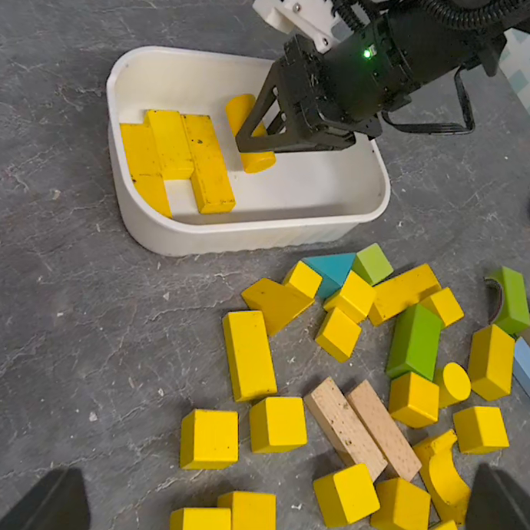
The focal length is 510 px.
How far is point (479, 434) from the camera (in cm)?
42.8
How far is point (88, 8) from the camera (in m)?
0.502
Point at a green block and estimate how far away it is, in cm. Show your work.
Pixel: (416, 326)
Edge pixels: (410, 371), (422, 305)
Apparent span = sqrt((422 - 410)^2 + (371 - 305)^2) = 67 px
Physical span: about 5.9 cm
Distance from the camera = focal length * physical span / apparent span = 510 * 5.9 / 67 = 44.9 cm
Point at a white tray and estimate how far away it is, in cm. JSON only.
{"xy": [303, 201], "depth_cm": 50.1}
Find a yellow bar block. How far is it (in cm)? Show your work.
Pixel: (166, 124)
Edge pixels: (160, 111), (177, 179)
Apparent span = sqrt((177 - 160)^2 + (179 - 111)^2) = 70 px
Physical span: about 6.3 cm
Distance from the camera = focal length * physical span / apparent span = 510 * 6.3 / 70 = 45.9 cm
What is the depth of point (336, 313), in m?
0.439
